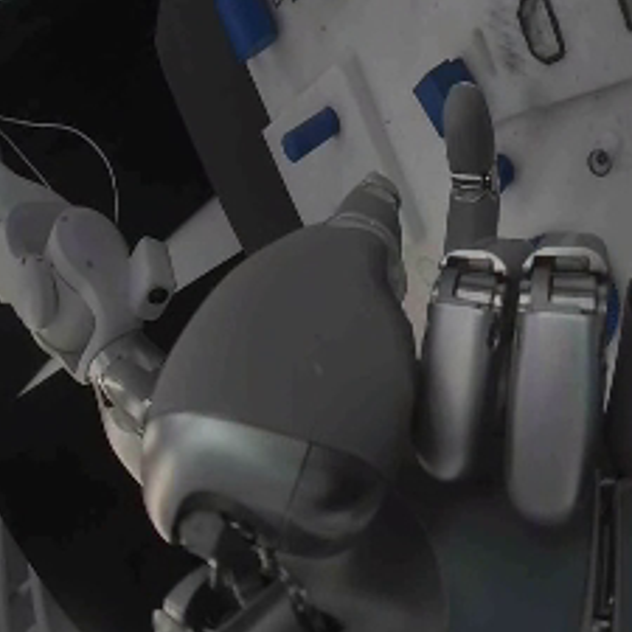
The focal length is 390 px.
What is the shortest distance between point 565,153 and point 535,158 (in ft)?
0.051

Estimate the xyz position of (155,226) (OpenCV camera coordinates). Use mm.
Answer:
(-741, -297, 1668)

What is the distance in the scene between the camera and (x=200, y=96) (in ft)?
1.555

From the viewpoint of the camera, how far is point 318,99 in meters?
0.226

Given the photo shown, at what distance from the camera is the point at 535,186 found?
0.475 ft

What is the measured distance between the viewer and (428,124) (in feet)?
0.588

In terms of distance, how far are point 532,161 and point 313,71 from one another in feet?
0.524

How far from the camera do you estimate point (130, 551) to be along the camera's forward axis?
3.937 ft

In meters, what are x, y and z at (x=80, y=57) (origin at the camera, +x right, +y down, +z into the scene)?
(-1.042, -0.784, 1.301)

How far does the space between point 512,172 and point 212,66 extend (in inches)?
14.57

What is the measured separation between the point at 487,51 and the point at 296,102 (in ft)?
0.518

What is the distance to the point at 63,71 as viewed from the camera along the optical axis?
127.7cm

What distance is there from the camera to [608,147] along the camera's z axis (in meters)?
0.098

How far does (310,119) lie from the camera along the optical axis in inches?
8.47

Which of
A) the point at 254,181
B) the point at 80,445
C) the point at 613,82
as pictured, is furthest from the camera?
the point at 80,445

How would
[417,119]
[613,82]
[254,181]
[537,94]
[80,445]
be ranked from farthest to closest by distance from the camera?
[80,445], [254,181], [417,119], [537,94], [613,82]

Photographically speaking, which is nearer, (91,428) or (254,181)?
(254,181)

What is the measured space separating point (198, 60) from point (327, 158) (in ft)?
0.930

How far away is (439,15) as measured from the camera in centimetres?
12.8

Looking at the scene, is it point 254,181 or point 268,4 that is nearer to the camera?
point 268,4

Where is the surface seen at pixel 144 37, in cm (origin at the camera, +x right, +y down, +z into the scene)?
(-81.6, -92.9, 143.3)

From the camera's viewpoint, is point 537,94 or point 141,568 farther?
point 141,568

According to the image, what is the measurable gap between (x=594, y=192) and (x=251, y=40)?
22.9 centimetres
